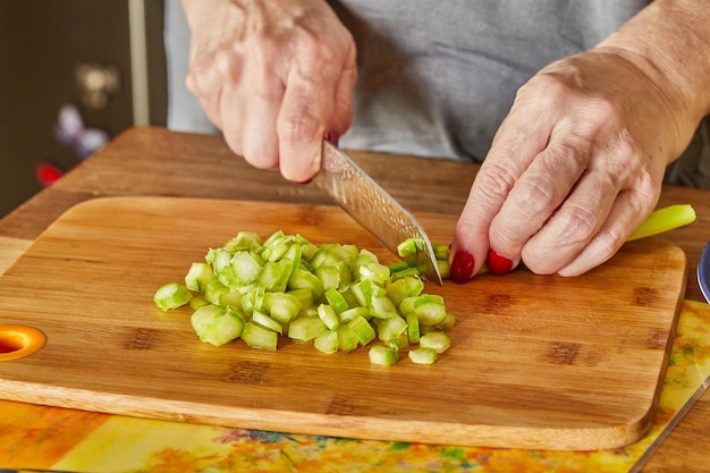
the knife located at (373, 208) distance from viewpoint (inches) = 35
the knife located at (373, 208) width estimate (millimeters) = 25
